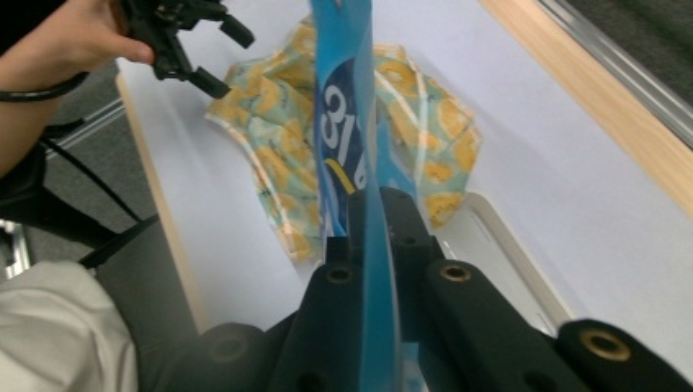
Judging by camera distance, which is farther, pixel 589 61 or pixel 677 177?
pixel 589 61

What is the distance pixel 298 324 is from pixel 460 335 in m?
0.027

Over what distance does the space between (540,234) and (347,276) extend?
370mm

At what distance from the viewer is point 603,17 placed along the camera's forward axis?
1.153m

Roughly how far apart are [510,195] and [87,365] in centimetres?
55.5

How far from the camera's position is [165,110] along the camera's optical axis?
515 mm

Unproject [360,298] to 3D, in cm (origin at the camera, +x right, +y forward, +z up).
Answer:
(0.3, 6.7, -1.9)

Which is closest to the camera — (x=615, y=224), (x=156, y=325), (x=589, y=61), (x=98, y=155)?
(x=615, y=224)

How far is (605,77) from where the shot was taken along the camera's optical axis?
1.426 ft

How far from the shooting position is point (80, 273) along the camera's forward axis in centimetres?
55.5

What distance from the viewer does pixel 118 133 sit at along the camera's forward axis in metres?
1.373

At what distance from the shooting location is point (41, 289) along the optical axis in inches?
20.49

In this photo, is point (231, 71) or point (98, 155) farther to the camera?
point (98, 155)

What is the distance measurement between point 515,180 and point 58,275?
67.6 centimetres

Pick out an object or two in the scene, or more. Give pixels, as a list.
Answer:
- pouch (342, 106)

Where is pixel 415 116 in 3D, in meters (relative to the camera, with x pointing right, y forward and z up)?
(0.065, 0.330, 0.073)

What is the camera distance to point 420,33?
0.485 metres

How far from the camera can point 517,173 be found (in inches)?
15.87
